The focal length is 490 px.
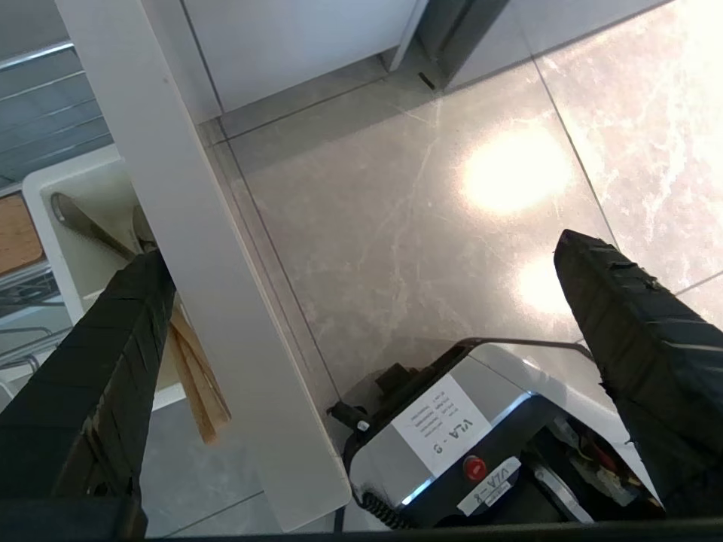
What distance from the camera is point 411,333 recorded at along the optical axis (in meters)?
0.898

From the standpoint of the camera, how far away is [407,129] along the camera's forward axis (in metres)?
0.905

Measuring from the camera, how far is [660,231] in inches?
38.15

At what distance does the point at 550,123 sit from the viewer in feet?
3.128

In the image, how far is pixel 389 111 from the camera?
35.39 inches

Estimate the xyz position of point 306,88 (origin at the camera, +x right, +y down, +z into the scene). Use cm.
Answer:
(-10.0, -32.7, 87.5)

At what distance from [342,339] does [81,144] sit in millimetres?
512

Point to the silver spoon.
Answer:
(83,222)

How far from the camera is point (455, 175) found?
36.17 inches

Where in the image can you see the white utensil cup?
(71, 257)

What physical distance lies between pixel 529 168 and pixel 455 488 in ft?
1.958

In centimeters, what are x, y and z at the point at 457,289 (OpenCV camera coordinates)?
(17.5, 3.5, 91.2)

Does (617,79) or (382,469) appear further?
(617,79)

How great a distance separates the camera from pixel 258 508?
0.853 metres

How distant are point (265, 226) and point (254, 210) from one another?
3.4 cm

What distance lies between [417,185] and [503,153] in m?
0.178

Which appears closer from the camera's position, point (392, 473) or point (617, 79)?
point (392, 473)

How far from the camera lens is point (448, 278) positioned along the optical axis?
91.0 centimetres

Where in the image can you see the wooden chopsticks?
(199, 380)
